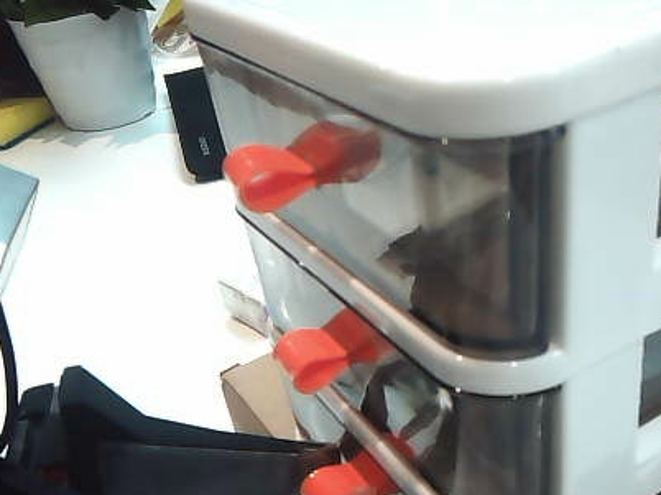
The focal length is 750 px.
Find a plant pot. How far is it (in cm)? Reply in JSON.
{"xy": [91, 61], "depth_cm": 88.5}
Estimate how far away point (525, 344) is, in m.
0.134
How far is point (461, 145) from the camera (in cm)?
11.5
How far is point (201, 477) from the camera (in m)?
0.214
